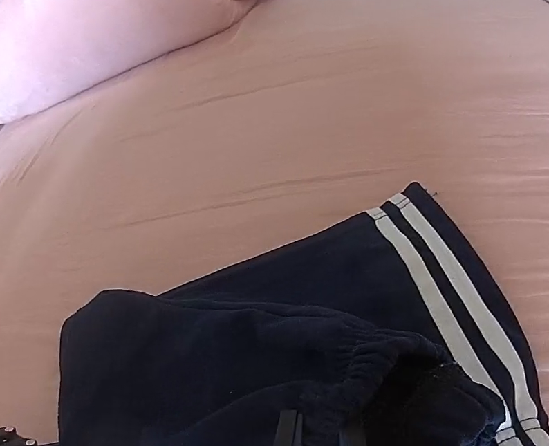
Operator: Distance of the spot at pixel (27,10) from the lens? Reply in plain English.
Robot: In camera coordinates, the spot at pixel (27,10) has a depth of 0.808 metres.
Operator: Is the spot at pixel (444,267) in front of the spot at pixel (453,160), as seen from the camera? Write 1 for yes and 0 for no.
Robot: 1
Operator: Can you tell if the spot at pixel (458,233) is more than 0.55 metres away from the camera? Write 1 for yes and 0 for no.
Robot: 0
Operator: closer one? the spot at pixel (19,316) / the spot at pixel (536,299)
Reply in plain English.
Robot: Of the spot at pixel (19,316) and the spot at pixel (536,299), the shallower in depth is the spot at pixel (536,299).
